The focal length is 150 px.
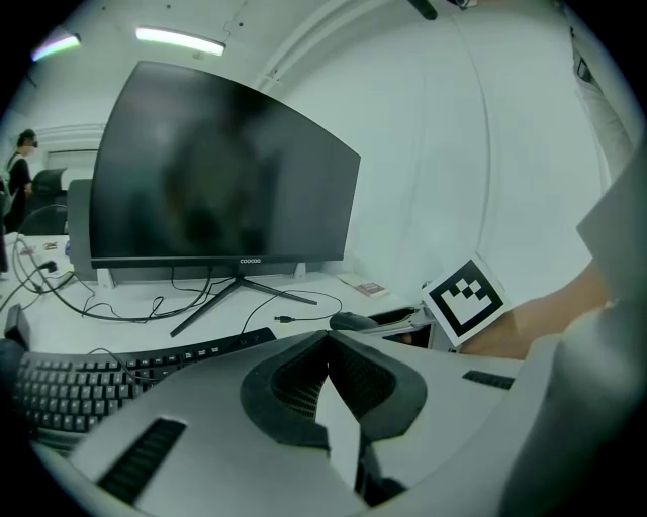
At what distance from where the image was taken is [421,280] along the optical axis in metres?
0.534

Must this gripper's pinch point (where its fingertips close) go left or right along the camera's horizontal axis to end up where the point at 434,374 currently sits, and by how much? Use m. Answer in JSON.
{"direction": "right", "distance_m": 0.036}

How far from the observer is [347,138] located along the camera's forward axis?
0.803 m

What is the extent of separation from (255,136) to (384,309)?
55.5 centimetres

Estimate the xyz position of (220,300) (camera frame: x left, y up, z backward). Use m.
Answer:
(0.233, -0.096, -0.299)

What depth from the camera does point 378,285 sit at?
0.634 metres

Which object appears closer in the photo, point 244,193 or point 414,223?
point 244,193

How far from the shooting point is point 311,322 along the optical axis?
324 millimetres

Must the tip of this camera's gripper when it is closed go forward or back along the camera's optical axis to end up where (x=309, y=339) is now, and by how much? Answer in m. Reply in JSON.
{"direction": "back", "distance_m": 0.018}

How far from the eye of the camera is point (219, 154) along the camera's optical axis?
20.1 centimetres

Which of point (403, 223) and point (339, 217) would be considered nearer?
point (339, 217)

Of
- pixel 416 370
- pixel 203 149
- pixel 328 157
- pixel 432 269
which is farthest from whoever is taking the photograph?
pixel 432 269

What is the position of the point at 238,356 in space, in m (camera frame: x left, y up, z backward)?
(0.042, -0.049, -0.061)

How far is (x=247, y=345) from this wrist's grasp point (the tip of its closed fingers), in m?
0.176

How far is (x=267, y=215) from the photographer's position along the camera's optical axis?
0.299m

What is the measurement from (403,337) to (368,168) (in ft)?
2.619

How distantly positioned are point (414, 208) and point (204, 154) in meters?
0.676

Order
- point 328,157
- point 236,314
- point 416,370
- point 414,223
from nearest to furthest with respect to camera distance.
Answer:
point 416,370 < point 236,314 < point 328,157 < point 414,223

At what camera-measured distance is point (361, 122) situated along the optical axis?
0.723 m

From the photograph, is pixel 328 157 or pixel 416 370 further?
pixel 328 157

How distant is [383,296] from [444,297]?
46.1 cm

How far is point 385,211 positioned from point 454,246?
1.056ft

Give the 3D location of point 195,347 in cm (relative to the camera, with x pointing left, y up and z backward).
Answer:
(18.1, -12.7, -15.8)

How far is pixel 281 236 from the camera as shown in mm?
336

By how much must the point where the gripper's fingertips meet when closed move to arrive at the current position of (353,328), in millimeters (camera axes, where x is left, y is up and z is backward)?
(-34, -50, -99)

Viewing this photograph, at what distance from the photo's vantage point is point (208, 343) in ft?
0.571

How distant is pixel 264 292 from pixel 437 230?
24.59 inches
